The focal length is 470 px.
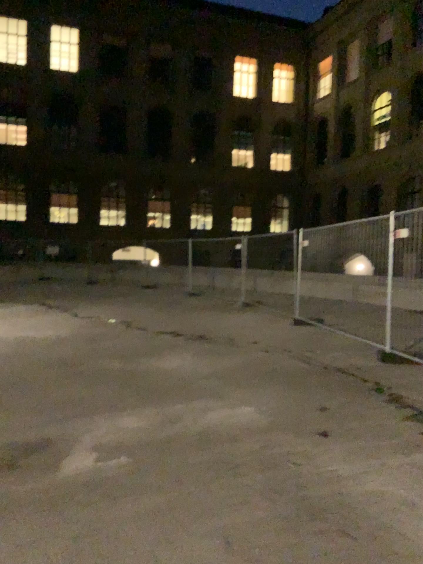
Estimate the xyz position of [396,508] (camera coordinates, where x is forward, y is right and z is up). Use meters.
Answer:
(2.41, 0.95, -1.19)

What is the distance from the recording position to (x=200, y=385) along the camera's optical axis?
4738 millimetres

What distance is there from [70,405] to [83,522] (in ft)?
6.24

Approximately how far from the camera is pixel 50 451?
3100 millimetres

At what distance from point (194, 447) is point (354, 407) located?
5.48 feet

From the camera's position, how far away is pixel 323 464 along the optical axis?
9.60 feet

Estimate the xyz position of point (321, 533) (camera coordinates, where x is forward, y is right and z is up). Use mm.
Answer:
(2174, 511, -1185)

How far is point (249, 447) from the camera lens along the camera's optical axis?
3189 mm

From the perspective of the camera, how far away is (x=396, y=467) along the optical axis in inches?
115

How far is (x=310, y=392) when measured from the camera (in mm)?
4574

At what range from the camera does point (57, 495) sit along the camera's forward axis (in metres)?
2.51

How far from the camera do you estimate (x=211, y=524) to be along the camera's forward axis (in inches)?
88.3

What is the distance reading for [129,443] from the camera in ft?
10.7

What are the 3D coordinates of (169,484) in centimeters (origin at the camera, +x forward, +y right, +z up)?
(263, -23, -117)
